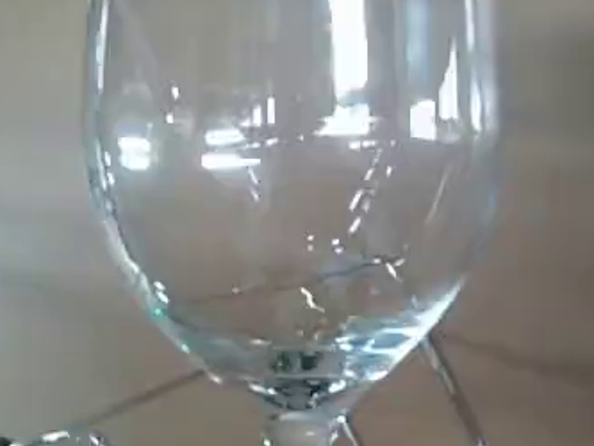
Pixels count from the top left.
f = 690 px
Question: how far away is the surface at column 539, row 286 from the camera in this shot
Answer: 405 mm

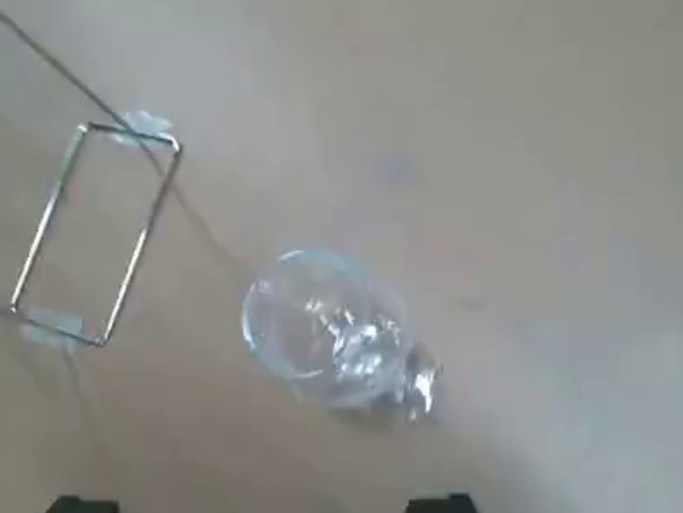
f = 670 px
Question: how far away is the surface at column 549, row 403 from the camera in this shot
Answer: 455 mm

